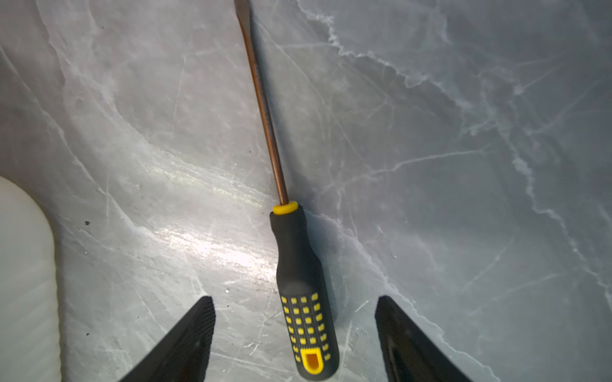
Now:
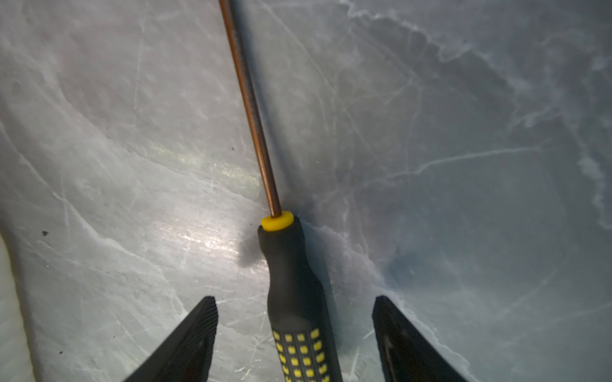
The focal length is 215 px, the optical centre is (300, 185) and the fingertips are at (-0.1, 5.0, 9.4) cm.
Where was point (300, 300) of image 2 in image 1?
[303, 269]
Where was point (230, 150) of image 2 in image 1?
[248, 153]
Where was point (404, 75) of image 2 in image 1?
[381, 97]
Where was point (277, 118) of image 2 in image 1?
[286, 128]
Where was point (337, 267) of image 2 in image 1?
[332, 249]
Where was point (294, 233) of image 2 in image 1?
[298, 216]
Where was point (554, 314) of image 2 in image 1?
[507, 286]
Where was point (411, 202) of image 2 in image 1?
[390, 193]
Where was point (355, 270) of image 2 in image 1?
[347, 251]
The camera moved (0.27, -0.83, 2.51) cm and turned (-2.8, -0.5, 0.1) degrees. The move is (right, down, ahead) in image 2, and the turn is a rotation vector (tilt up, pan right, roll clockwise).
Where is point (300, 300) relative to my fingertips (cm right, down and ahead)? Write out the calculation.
Match in image 1: (303, 269)
Lens distortion: small
Corrected for the turn = (303, 269) rotated by (2.8, 0.5, -0.1) degrees = (305, 257)
Shift in y = 257 − 300 = -43 px
Pixels from centre = 257 − 185 = 72 px
Depth = (focal length × move down − pixels from centre × move ahead) ÷ shift = (215 × (-0.83) − 72 × 2.51) ÷ (-43) = (-178.45 − 180.72) ÷ (-43) = -359.17 ÷ (-43) = 8.4 cm
Right of the camera ≈ 0.0 cm
Down from the camera ≈ 4.2 cm
Offset = (right, down, depth) − fingertips = (0.0, 4.2, 8.4) − (-0.1, 5.0, 9.4) = (0.1, -0.8, -1.0) cm
Between the fingers? maybe
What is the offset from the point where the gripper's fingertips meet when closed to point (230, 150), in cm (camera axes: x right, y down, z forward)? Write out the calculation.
Match in image 1: (248, 153)
Lens distortion: small
Corrected for the turn = (248, 153) rotated by (2.8, 0.5, -0.1) degrees = (249, 142)
Shift in x = 249 − 230 = 19 px
Pixels from centre = 249 − 300 = -51 px
Depth = (focal length × move right − pixels from centre × move ahead) ÷ shift = (215 × 0.27 − (-51) × 2.51) ÷ 19 = (58.05 − (-128.01)) ÷ 19 = 186.06 ÷ 19 = 9.8 cm
Right of the camera = (x − centre x) × depth ÷ focal length = (230 − 300) × 9.8 ÷ 215 = -3.2 cm
Down from the camera = (y − centre y) × depth ÷ focal length = (150 − 185) × 9.8 ÷ 215 = -1.6 cm
Offset = (right, down, depth) − fingertips = (-3.2, -1.6, 9.8) − (-0.1, 5.0, 9.4) = (-3.1, -6.6, 0.4) cm
Between the fingers? no
